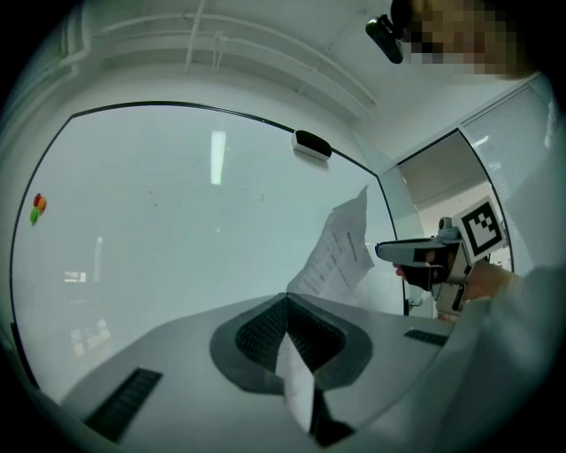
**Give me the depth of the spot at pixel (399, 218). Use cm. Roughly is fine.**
The camera is 81 cm from the spot at pixel (399, 218).

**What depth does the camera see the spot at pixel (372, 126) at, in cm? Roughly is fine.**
Looks like 150 cm.

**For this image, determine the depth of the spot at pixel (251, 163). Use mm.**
240 mm or so.

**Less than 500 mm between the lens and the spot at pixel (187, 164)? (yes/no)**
Yes.

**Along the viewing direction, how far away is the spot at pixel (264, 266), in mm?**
Around 203 mm.

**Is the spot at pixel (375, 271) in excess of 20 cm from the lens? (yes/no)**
Yes.

